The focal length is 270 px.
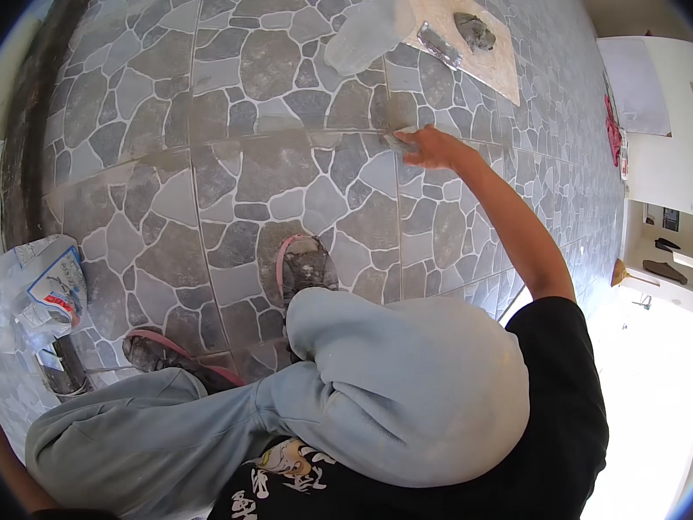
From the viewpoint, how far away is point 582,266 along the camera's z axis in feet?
3.955

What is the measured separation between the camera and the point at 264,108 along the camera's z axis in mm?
415

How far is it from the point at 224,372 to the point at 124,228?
33.9 cm

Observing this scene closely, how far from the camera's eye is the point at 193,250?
0.428m

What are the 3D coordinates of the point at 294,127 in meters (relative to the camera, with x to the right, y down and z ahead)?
(-0.096, -0.244, 0.445)

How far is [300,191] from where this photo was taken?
48.0 cm

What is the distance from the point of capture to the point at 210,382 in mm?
404

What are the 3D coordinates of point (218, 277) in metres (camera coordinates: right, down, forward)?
(-0.238, 0.033, 0.457)

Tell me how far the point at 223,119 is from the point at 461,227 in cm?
60.4

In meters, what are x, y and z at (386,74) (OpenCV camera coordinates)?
(0.088, -0.409, 0.482)

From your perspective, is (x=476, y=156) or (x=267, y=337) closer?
(x=476, y=156)

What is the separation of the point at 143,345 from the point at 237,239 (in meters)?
0.283

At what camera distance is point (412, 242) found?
0.600 m

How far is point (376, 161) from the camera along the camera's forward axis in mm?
522

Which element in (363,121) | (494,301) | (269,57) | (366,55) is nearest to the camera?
(366,55)

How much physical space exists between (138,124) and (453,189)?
71.0cm

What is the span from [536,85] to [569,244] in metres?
0.795

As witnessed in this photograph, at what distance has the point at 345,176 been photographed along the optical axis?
0.506m

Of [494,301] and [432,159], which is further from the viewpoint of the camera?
[494,301]

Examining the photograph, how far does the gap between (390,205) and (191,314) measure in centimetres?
46.4

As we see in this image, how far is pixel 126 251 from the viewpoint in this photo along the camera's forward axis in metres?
0.372

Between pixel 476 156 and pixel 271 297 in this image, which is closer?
pixel 476 156

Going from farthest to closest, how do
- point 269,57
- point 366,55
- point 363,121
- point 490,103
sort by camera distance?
point 490,103, point 363,121, point 269,57, point 366,55
